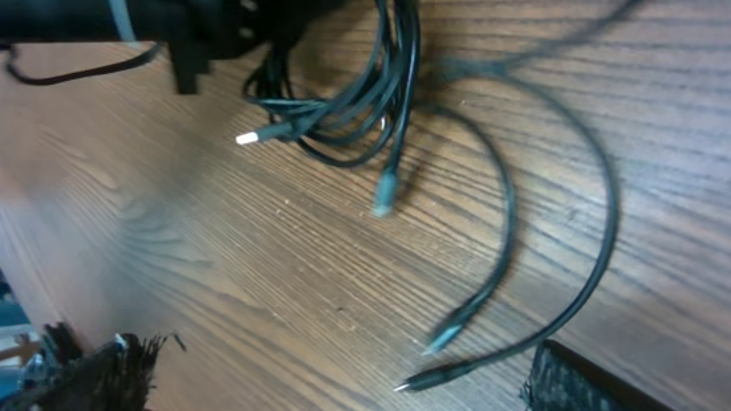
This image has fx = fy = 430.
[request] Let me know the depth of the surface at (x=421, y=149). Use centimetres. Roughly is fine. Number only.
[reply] 24
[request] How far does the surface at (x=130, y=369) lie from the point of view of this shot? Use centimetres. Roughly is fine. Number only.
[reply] 8
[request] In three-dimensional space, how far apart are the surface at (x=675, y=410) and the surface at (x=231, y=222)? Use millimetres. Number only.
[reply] 287
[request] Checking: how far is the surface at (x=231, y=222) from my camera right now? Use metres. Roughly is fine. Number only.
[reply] 0.34
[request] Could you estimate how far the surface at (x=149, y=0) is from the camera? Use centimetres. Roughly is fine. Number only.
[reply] 19
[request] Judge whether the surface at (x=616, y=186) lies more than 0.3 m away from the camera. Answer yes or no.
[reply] no
